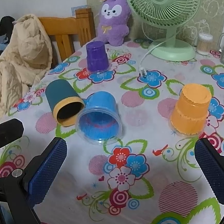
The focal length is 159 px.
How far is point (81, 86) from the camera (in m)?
0.401
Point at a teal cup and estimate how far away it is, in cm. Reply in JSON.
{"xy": [63, 102], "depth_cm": 26.9}
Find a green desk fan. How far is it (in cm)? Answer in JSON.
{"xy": [163, 3], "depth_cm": 35.8}
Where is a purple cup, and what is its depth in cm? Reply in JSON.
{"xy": [96, 57], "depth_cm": 41.8}
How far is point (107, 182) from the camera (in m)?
0.211
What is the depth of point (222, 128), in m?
0.278
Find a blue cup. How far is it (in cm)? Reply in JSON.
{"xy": [100, 117], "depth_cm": 29.3}
